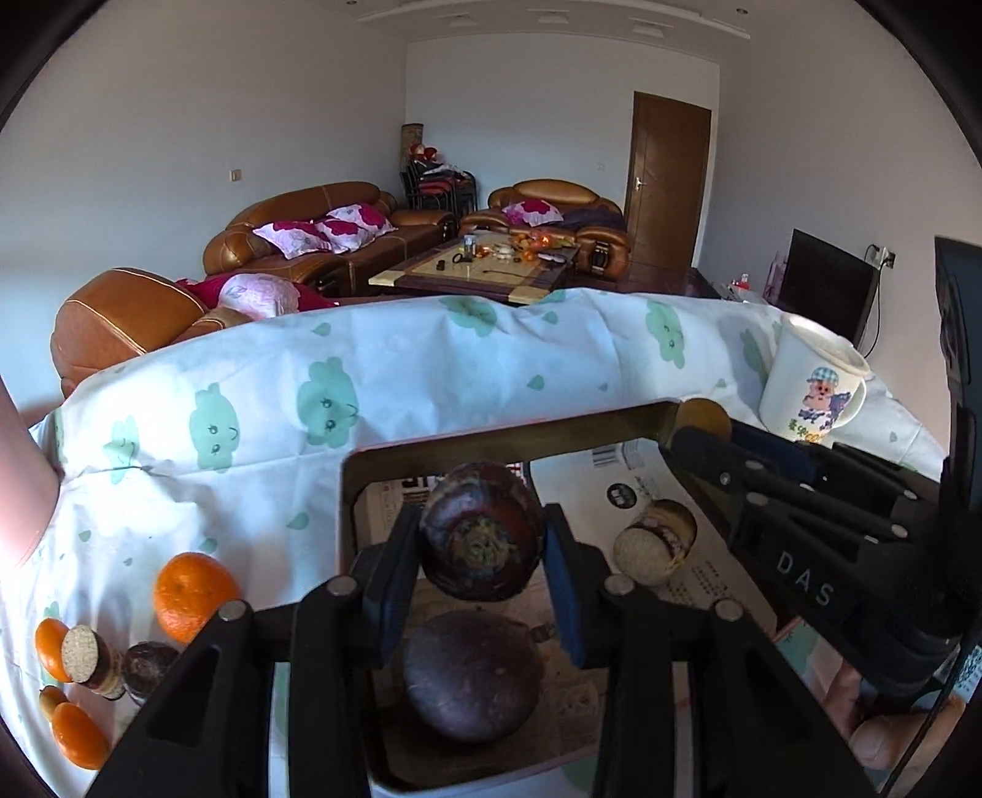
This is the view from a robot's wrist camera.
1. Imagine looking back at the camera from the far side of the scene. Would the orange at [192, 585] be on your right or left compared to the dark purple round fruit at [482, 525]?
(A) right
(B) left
A
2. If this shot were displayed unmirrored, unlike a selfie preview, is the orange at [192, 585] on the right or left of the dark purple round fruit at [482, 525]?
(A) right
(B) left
B
